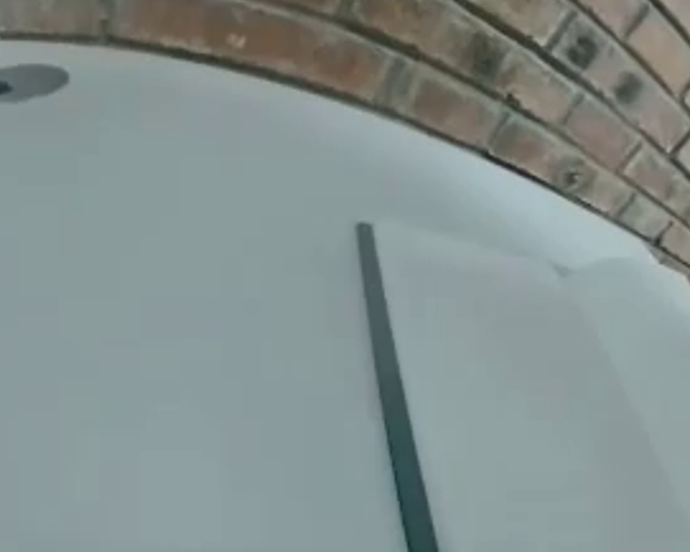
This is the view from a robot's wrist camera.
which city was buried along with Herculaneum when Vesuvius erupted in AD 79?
Pompeii was buried in that eruption.
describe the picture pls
A tilted, slightly blurry view of a pale surface with a dark strip beside a whitish panel or sheet, a grey oval at the upper left, and reddish-brown brickwork curving across the top.
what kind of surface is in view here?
It's a smooth, plain pale grey-white surface.
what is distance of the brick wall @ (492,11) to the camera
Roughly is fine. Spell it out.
thirty-one centimetres
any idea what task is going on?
No clear task is visible, since nothing is being gripped or moved in this frame.
